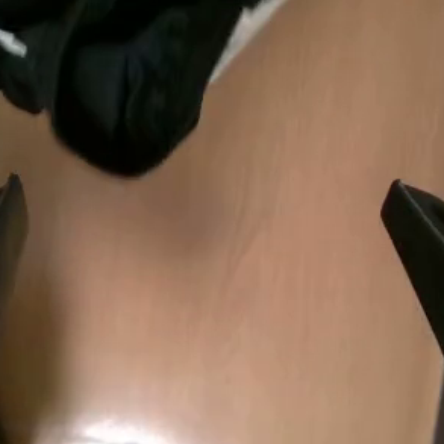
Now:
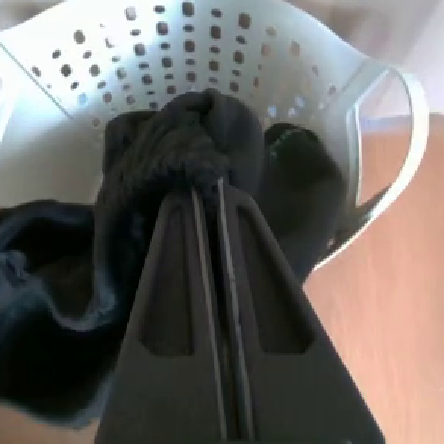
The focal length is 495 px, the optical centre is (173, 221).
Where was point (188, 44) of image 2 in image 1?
out of view
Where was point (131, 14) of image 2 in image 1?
out of view
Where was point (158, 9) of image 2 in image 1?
out of view
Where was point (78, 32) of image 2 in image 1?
out of view
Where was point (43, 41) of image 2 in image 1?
out of view
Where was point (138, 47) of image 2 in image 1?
out of view
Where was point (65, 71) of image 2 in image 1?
out of view
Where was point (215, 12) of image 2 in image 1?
out of view
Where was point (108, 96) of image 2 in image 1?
out of view
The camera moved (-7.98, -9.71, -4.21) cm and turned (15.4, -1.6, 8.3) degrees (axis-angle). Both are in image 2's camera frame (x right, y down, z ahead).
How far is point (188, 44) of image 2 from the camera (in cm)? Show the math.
Match in image 1: out of view, so can't triangulate
Depth ≈ 64.9 cm
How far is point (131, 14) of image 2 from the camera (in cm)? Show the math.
Match in image 1: out of view, so can't triangulate
Depth ≈ 59.9 cm
